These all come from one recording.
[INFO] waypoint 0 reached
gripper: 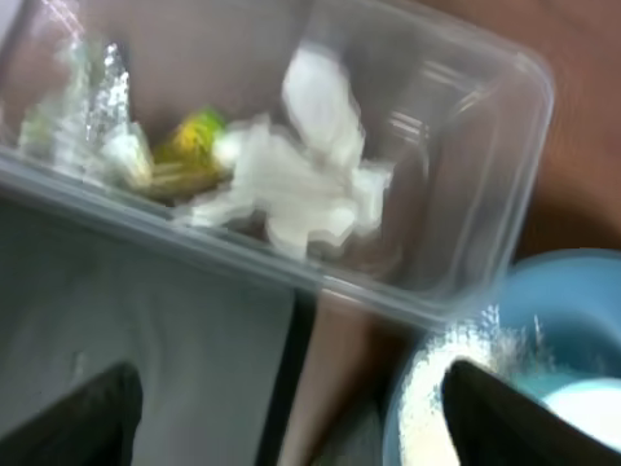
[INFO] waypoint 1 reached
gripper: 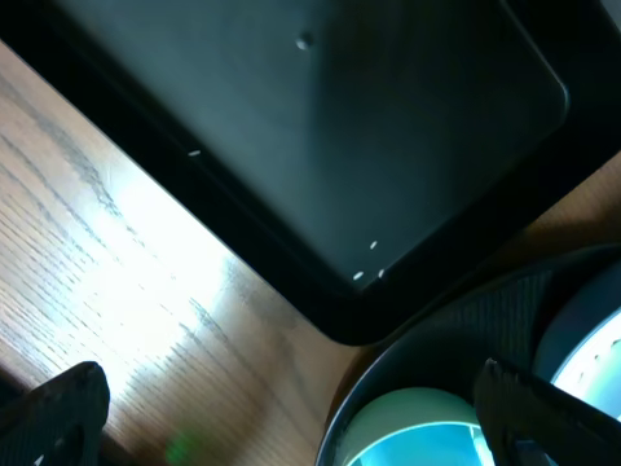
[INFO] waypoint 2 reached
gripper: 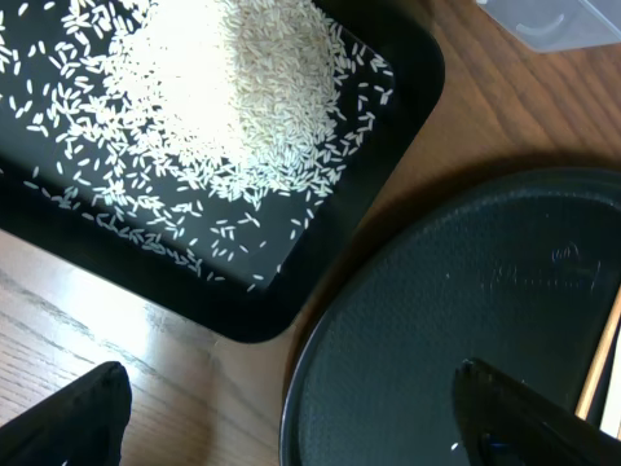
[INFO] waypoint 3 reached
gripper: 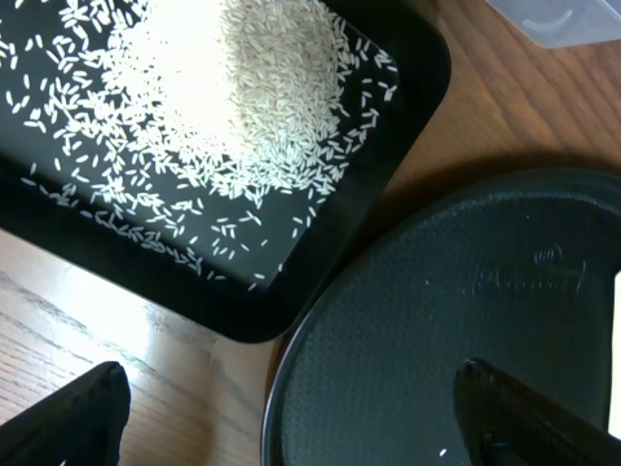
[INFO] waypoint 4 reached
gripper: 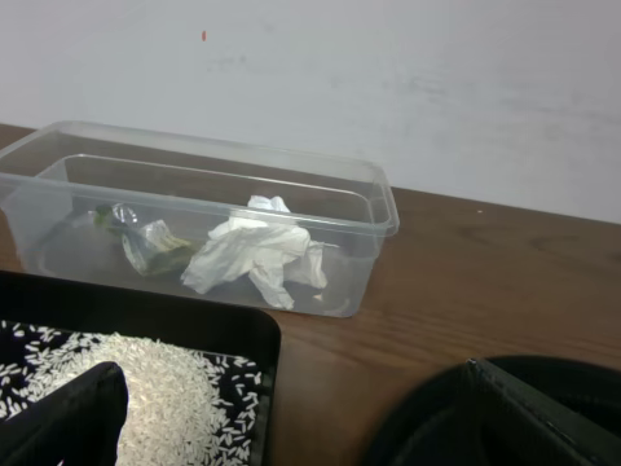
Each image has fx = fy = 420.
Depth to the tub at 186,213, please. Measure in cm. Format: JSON {"result_cm": 30.9}
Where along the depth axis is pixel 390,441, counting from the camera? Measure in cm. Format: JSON {"result_cm": 26.1}
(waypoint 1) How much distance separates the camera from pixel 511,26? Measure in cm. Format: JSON {"result_cm": 21.8}
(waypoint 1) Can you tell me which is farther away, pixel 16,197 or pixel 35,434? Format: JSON {"result": "pixel 16,197"}
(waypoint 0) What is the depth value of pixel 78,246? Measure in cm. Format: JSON {"result_cm": 26.7}
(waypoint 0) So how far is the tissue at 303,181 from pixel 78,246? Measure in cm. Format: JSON {"result_cm": 15.4}
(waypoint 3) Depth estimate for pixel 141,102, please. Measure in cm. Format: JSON {"result_cm": 21.8}
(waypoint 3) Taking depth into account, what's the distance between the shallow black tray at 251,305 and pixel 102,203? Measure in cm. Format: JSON {"result_cm": 10.3}
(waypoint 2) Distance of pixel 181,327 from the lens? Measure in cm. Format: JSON {"result_cm": 26.3}
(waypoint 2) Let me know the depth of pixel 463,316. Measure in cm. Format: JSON {"result_cm": 29.9}
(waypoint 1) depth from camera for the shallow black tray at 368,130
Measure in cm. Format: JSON {"result_cm": 23.0}
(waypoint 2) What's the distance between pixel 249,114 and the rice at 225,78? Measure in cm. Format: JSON {"result_cm": 2.3}
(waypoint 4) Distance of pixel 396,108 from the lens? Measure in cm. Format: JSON {"result_cm": 55.8}
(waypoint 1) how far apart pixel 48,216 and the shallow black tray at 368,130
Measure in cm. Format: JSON {"result_cm": 19.0}
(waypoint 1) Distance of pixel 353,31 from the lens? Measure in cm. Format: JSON {"result_cm": 21.5}
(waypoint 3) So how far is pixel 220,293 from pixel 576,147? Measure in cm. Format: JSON {"result_cm": 25.0}
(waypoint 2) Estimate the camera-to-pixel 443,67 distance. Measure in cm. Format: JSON {"result_cm": 20.9}
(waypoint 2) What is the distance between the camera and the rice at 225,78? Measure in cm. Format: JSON {"result_cm": 22.7}
